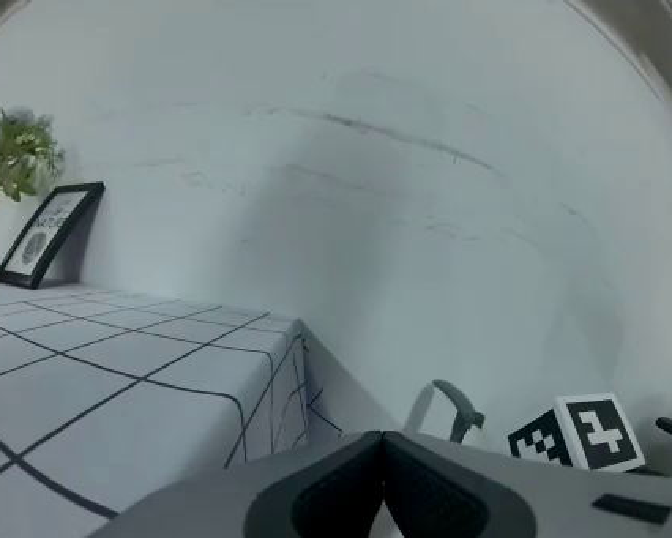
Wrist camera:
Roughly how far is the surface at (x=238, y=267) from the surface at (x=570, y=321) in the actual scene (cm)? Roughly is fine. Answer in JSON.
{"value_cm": 62}
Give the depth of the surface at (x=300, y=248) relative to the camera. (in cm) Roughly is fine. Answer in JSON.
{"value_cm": 34}
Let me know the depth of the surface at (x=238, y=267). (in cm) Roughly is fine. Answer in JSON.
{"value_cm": 34}
